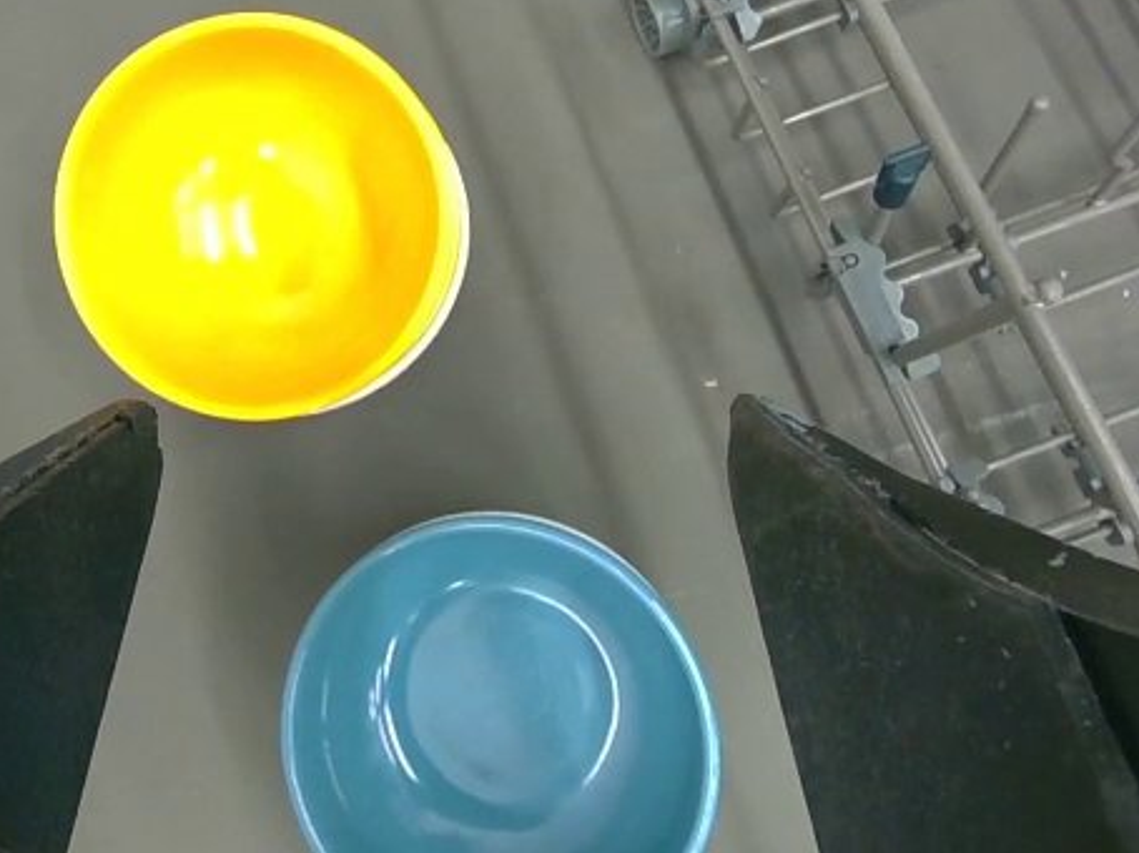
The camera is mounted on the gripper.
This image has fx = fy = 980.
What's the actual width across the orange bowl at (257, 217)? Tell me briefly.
The width of the orange bowl at (257, 217) is 115 mm.
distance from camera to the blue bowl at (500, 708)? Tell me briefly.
Looking through the camera, the blue bowl at (500, 708) is about 294 mm away.
